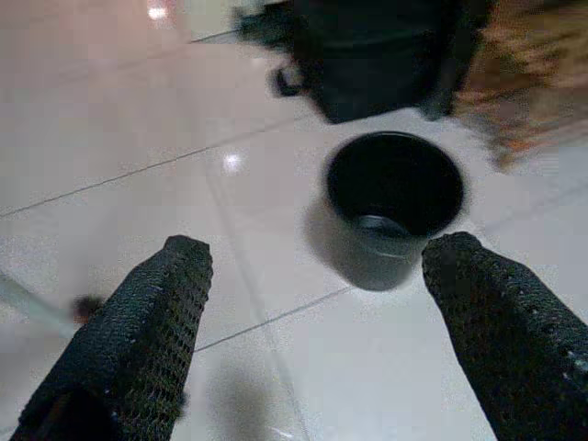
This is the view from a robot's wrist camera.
(1) How far does the camera sit from the surface at <254, 204>? Answer in cm. Roughly is fine.
Solution: 90
(2) Determine the distance from the surface at <528, 221> to the surface at <325, 124>. Answer in cm. Roughly is fine.
Solution: 55
(3) Which of the two, the surface at <155, 415> or the surface at <325, 124>, is further from the camera?
Solution: surface at <325, 124>
